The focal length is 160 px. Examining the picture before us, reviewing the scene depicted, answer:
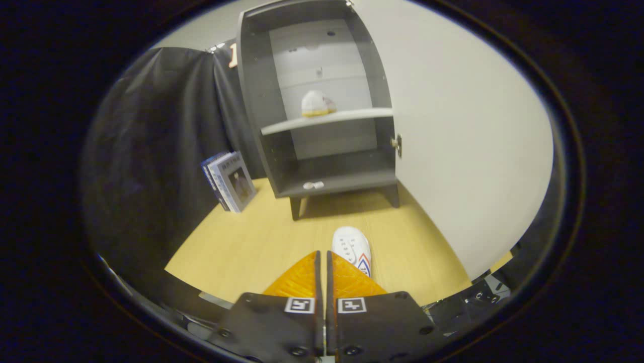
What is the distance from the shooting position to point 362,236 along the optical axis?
37.6 cm

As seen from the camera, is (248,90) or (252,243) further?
(252,243)

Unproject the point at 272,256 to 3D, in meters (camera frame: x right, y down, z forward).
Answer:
(-0.150, 0.219, 0.406)

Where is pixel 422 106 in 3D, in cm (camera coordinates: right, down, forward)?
(16.8, -16.4, 21.7)

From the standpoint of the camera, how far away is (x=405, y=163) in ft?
1.177

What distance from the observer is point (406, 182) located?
14.81 inches

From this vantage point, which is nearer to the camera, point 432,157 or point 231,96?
point 432,157

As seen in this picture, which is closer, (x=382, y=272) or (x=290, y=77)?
(x=382, y=272)

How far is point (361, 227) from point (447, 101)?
0.416 m

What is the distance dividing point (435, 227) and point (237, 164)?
76.5 cm

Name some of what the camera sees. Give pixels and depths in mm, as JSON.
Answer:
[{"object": "open dark-grey shoe cabinet", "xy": [261, 101], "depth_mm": 378}, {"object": "white canvas shoe", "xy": [352, 249], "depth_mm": 335}]

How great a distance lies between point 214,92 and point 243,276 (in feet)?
3.380

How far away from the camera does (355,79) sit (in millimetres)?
508

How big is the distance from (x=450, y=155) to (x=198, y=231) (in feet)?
2.814

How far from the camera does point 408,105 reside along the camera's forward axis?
26.0 cm

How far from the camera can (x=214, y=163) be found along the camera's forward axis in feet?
1.682

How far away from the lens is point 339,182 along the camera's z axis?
0.467 meters

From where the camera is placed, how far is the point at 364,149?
697mm
